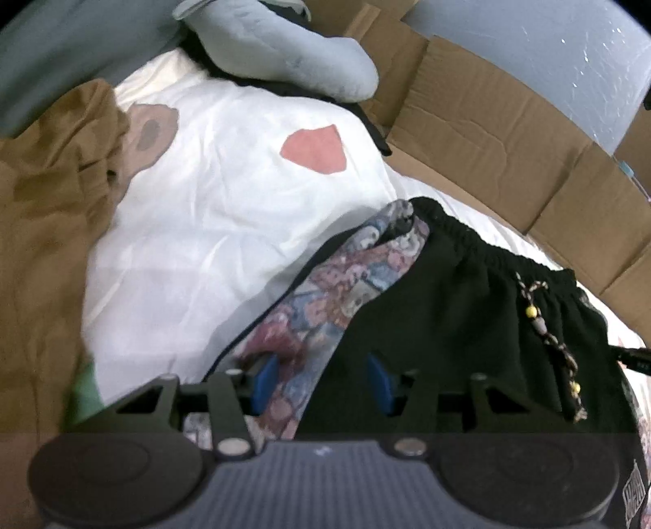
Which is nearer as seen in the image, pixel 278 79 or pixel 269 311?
pixel 269 311

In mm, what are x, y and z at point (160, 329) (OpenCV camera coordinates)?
(-101, 29, 158)

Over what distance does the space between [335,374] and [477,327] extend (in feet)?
0.402

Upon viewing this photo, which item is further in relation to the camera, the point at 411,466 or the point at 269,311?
the point at 269,311

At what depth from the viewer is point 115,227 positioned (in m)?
0.182

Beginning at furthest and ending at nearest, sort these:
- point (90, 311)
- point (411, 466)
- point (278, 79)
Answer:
1. point (278, 79)
2. point (90, 311)
3. point (411, 466)

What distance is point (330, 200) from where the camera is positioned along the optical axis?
9.85 inches

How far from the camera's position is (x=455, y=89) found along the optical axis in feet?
1.314

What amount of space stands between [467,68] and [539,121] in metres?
0.152

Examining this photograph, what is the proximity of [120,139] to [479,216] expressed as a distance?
460mm

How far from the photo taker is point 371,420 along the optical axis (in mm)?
167

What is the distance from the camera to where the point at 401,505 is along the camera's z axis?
0.138 ft

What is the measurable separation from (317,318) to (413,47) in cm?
50.0

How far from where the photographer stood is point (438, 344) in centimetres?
20.1

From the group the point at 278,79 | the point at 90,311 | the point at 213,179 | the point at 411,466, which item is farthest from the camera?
the point at 278,79

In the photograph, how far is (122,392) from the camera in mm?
128

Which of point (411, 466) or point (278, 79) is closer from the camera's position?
point (411, 466)

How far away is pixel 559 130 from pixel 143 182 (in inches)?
23.25

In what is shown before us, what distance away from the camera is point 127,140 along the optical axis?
0.204 meters

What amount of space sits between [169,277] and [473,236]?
0.916 feet

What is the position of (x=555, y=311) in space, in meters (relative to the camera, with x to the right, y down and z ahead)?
(0.250, 0.034, 0.255)

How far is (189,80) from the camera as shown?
266 mm

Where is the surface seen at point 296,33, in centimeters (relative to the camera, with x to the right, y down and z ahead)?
(-3.6, -27.8, 24.6)
